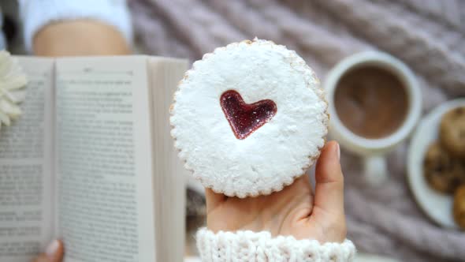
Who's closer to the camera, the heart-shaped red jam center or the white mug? heart-shaped red jam center
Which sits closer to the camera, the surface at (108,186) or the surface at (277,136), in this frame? surface at (277,136)
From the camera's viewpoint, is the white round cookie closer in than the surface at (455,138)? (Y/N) Y.
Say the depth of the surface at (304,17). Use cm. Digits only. 59
